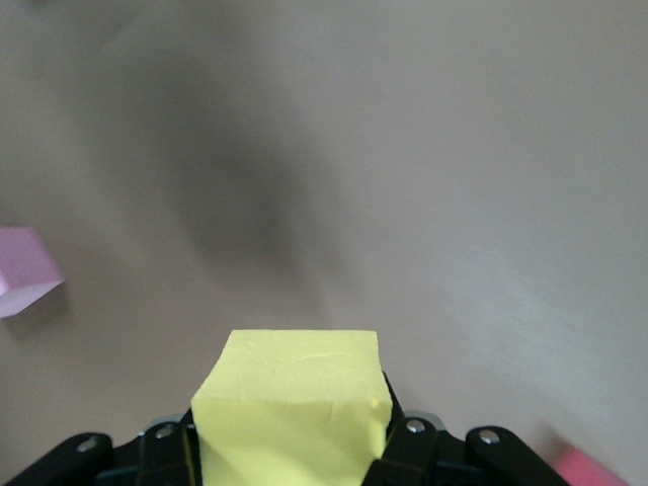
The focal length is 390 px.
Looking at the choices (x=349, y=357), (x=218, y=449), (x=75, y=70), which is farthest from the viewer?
(x=75, y=70)

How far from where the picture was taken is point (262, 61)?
32.3 cm

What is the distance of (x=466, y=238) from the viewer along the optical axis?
0.312 meters

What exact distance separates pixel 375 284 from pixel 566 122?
0.632 ft

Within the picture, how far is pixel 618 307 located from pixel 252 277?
0.292 m

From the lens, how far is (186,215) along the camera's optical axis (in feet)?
1.115

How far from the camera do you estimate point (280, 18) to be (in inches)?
12.55

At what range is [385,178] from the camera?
1.040ft

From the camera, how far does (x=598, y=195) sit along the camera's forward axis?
0.297 m

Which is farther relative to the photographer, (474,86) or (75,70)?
(75,70)

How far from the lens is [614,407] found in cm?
30.6

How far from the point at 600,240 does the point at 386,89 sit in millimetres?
204

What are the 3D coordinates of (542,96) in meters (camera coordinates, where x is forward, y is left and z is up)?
(0.297, -0.165, 0.113)

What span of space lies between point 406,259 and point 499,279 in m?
0.075

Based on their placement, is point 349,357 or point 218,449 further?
point 349,357

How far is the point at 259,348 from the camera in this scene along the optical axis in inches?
5.91

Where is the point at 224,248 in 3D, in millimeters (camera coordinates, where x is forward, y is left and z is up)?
(338, 88, -3)
